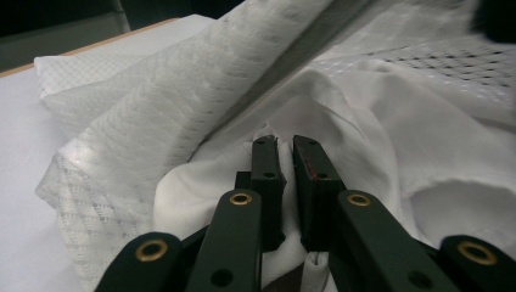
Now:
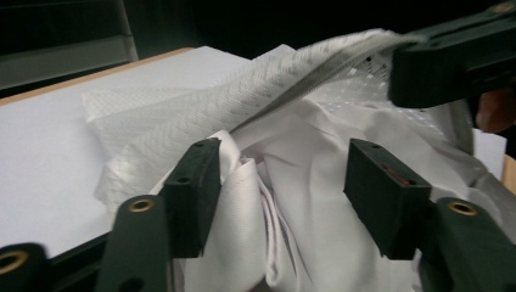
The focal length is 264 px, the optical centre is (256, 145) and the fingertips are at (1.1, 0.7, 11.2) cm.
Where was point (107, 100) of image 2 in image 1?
[68, 69]
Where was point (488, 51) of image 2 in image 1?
out of view
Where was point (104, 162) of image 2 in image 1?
[57, 149]
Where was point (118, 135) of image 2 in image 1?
[78, 114]
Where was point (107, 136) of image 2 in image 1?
[65, 116]
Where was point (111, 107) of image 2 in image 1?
[72, 78]
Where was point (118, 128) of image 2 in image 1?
[79, 104]
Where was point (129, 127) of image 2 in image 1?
[92, 102]
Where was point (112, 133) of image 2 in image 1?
[71, 111]
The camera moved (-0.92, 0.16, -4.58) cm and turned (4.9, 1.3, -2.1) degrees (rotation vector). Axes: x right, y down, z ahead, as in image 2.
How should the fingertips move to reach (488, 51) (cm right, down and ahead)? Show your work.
Same point in image 1: out of view, so can't triangulate
Depth by eye ≈ 12.0 cm
Right of the camera = (x - centre x) · depth / focal length = (488 - 256) · 12.0 / 264 = 10.5 cm
Down from the camera = (y - centre y) · depth / focal length = (51 - 145) · 12.0 / 264 = -4.3 cm
Offset = (right, down, depth) - fingertips = (10.5, -4.3, 12.0) - (1.1, 0.7, 11.2) = (9.4, -5.0, 0.8) cm
Is that point where the fingertips would close? no
